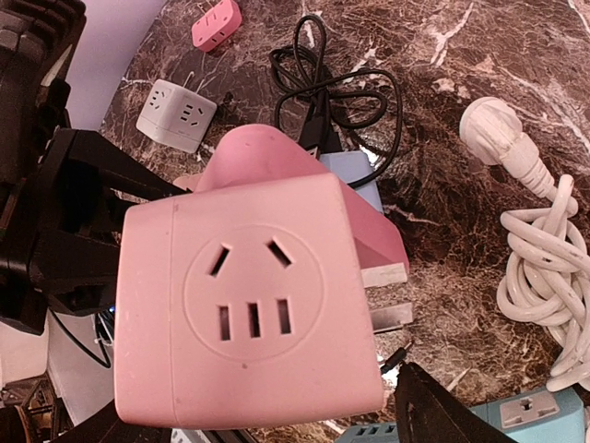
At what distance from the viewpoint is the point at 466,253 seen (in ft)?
0.574

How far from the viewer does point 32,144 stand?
7.1 centimetres

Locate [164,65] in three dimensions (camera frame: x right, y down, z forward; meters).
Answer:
(-0.172, -0.221, 0.385)

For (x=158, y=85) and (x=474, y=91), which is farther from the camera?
(x=158, y=85)

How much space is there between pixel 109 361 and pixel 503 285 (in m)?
0.476

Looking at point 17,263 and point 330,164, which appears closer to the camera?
point 17,263

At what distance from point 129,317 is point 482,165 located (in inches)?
7.97

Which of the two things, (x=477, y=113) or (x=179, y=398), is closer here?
(x=179, y=398)

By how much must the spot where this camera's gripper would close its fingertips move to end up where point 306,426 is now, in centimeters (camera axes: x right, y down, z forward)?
(1.6, 11.3, 12.5)

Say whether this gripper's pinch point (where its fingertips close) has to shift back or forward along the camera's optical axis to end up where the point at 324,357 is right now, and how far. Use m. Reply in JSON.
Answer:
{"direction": "back", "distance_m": 0.037}

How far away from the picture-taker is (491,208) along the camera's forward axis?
0.551 ft

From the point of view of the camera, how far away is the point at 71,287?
10.1 centimetres

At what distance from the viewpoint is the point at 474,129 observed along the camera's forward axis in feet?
0.425

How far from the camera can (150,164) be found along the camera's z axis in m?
0.366

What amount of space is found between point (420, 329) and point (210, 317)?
6.57 inches

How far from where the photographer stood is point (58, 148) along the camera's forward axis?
0.111m

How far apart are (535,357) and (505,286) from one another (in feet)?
0.192

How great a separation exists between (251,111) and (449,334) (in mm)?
247

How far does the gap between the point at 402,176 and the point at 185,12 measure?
0.401 meters

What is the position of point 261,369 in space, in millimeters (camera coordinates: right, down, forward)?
(-5, 29, 57)

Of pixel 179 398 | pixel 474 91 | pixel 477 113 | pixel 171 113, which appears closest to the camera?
pixel 179 398

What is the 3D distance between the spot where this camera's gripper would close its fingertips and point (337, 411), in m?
0.045

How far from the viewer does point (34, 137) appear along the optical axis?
0.071m

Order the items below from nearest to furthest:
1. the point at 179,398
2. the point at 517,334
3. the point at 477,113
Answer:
the point at 179,398 < the point at 477,113 < the point at 517,334

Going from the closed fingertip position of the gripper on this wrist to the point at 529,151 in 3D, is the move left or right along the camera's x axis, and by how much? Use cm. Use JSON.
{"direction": "right", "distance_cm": 11.1}

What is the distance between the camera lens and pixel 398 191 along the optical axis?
0.203m

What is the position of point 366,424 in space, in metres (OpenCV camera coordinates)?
(0.059, 0.148, 0.194)
